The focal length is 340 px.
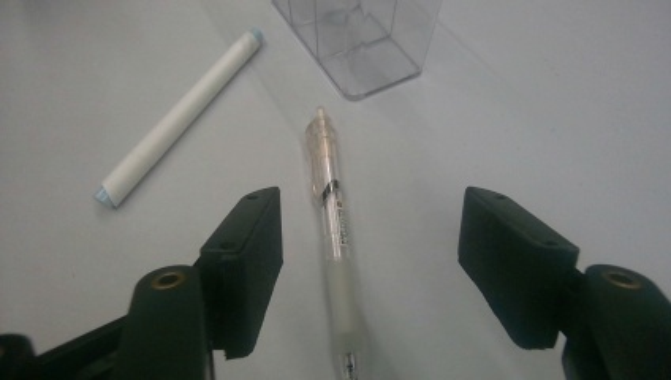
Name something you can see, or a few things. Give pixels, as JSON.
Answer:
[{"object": "clear pen", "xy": [331, 197]}]

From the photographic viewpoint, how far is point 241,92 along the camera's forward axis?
0.217 meters

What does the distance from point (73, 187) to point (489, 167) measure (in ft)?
0.742

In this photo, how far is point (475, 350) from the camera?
0.145 meters

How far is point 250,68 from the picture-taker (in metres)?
0.228

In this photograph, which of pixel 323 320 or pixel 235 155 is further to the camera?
pixel 235 155

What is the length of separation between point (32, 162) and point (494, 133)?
263 millimetres

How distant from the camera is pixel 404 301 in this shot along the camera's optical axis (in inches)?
6.11

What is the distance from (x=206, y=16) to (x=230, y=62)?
69mm

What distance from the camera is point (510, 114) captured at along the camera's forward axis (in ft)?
0.695

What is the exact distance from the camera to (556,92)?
222 millimetres

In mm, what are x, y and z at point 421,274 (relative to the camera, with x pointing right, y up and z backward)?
(41, -39, -161)

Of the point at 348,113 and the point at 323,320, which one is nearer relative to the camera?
the point at 323,320

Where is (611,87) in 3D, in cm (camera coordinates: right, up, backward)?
(18.3, 6.8, -22.5)

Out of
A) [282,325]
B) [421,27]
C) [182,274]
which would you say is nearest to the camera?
[182,274]

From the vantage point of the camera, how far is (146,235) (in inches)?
6.64

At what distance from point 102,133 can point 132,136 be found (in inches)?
0.71

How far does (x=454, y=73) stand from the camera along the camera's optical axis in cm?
22.9
